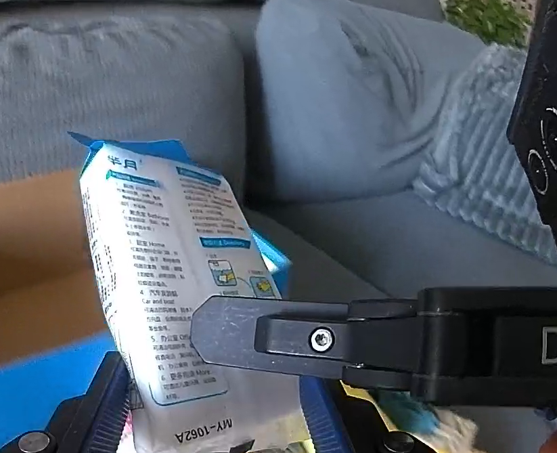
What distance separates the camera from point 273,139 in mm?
626

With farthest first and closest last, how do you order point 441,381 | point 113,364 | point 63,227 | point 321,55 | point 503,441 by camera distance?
point 321,55 > point 63,227 > point 503,441 > point 113,364 > point 441,381

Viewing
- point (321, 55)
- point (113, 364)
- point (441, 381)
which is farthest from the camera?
point (321, 55)

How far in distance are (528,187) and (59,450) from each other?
843 millimetres

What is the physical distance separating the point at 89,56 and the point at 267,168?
33.3cm

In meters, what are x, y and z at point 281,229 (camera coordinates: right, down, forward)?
(0.005, 0.004, 0.624)

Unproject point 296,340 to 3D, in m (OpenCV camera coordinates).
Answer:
(0.004, 0.022, 0.078)

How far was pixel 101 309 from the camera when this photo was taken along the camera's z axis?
1.256 feet

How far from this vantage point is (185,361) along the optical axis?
0.099m

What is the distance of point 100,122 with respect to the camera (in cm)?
39.5

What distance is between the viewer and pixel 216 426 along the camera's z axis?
0.096 metres

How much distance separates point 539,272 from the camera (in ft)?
2.013

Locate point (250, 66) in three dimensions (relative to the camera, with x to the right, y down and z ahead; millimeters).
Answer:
(-37, -240, 593)

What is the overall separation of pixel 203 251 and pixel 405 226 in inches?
23.25

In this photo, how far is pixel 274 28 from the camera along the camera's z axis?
56.1cm

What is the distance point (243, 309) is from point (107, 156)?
0.239 ft

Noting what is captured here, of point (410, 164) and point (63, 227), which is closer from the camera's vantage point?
point (63, 227)

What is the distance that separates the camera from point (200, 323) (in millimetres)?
93

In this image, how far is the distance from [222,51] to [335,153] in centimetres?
23.6

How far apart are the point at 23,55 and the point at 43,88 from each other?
46 millimetres

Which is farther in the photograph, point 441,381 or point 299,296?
point 299,296

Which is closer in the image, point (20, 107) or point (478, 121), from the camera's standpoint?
point (20, 107)

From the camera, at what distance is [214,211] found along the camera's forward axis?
0.479 feet
